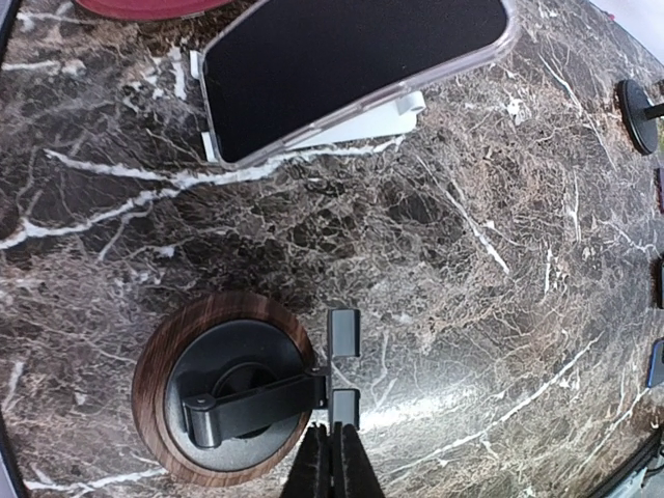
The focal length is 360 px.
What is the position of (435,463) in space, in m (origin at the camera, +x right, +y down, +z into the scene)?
(0.086, 0.164, 0.232)

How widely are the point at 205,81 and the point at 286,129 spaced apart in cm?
6.8

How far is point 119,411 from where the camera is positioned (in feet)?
0.561

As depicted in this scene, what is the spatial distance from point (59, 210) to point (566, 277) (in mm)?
396

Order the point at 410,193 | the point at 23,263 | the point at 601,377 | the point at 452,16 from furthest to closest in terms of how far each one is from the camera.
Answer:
1. the point at 601,377
2. the point at 410,193
3. the point at 23,263
4. the point at 452,16

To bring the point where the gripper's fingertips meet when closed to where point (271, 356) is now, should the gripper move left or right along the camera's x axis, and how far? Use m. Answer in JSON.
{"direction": "left", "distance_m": 0.023}

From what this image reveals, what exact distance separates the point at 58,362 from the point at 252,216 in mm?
147

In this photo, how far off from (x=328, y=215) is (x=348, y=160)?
3.7cm

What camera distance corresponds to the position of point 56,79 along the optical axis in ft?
0.527

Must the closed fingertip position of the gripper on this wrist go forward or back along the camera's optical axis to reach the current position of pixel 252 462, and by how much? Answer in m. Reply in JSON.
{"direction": "forward", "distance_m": 0.036}

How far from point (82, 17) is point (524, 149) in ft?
1.159

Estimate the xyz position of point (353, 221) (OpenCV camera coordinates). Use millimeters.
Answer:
(18, -17, 215)

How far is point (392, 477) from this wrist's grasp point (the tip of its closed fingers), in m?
0.177

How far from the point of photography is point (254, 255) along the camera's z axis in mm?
197

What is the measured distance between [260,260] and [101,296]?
0.095 m

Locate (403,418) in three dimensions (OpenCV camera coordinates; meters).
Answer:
(0.055, 0.116, 0.223)

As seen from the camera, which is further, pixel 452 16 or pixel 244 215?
pixel 244 215

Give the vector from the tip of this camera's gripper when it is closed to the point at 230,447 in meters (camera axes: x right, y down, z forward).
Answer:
(-0.039, 0.023, 0.030)

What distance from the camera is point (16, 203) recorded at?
0.508 feet

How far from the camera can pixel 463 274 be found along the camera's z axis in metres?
0.239

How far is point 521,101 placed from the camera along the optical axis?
0.869ft

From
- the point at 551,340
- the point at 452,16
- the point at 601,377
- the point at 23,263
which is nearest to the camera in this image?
the point at 452,16

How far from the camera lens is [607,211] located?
1.000 ft

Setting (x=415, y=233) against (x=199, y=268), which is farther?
(x=415, y=233)

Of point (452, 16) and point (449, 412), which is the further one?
point (449, 412)

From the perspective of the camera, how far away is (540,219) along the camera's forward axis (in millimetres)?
266

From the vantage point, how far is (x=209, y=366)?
4.80 inches
